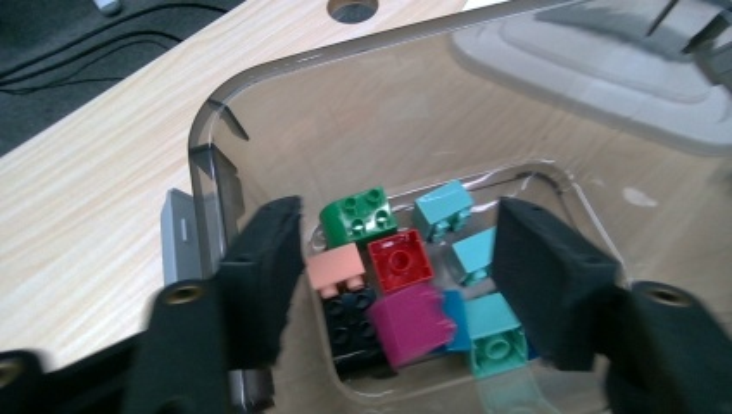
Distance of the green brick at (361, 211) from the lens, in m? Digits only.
0.243

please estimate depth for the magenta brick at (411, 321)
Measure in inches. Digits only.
7.9

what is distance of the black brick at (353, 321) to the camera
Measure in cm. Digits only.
21.8

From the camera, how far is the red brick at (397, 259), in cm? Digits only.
22.7

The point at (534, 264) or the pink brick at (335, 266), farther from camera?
pink brick at (335, 266)

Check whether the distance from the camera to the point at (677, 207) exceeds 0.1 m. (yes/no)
yes

